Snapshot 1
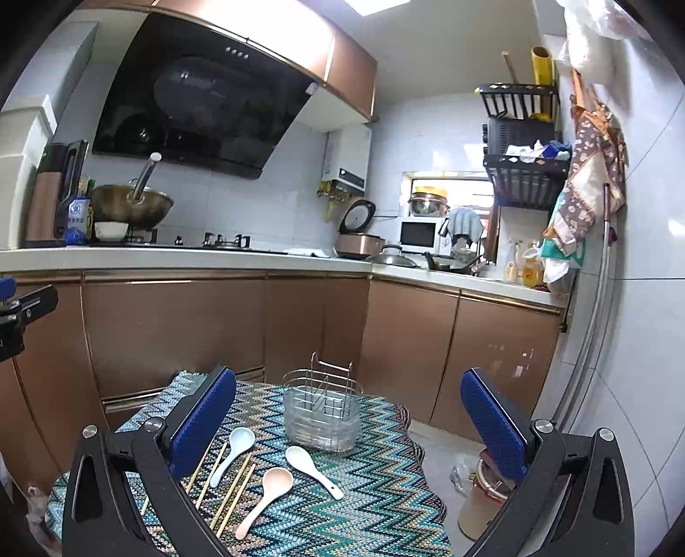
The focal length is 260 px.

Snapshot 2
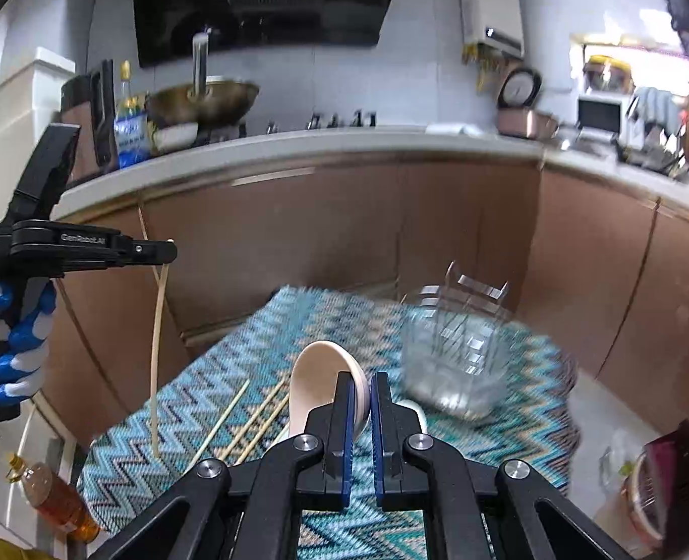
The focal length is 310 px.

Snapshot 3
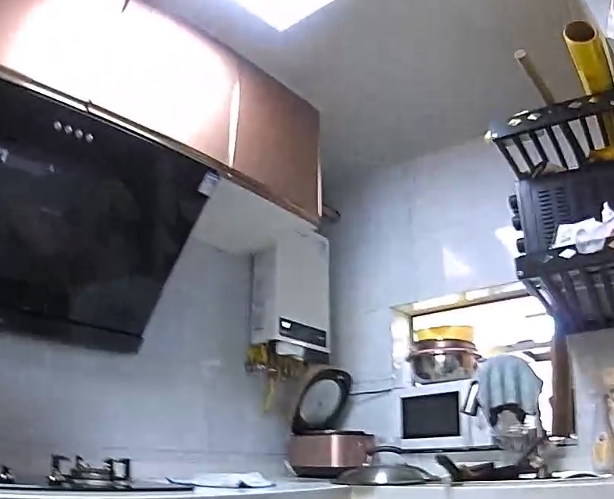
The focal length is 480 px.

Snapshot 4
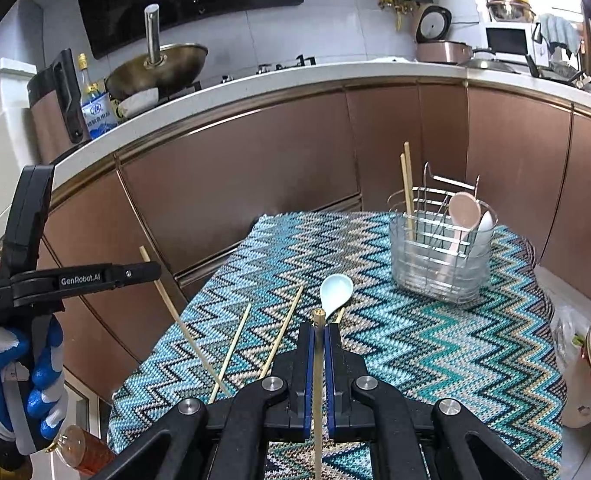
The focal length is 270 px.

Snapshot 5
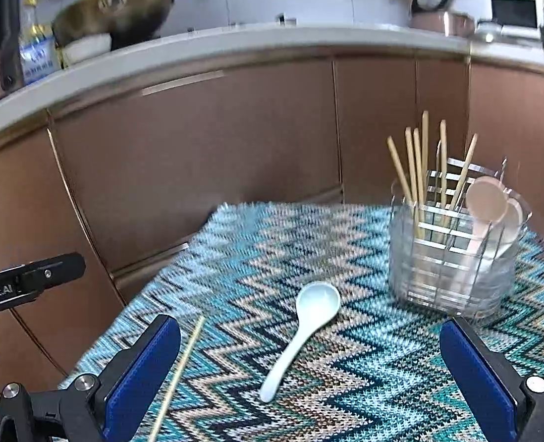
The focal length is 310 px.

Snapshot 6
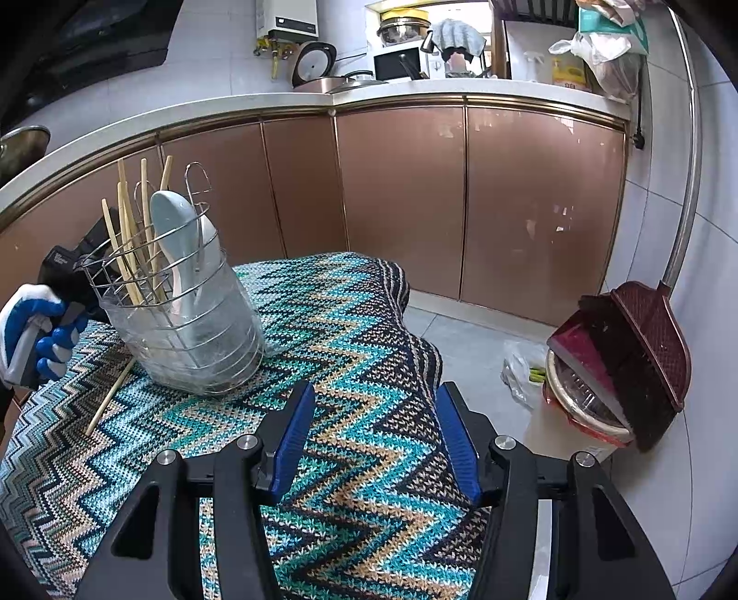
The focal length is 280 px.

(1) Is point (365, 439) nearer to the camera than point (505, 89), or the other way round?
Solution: point (365, 439)
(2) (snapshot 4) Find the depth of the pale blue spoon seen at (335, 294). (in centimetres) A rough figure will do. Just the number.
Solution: 38
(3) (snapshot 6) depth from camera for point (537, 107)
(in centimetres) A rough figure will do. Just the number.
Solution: 48
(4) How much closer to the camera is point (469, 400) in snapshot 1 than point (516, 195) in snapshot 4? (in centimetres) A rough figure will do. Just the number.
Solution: 66
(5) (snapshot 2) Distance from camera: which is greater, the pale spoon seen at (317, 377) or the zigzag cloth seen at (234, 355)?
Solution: zigzag cloth
